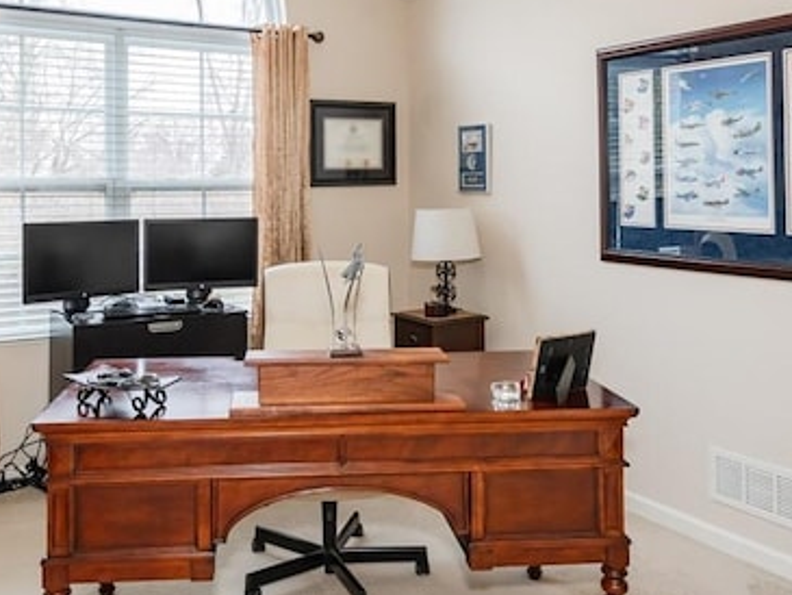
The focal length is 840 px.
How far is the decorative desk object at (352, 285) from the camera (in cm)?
285.2
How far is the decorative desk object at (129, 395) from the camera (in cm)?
231.2
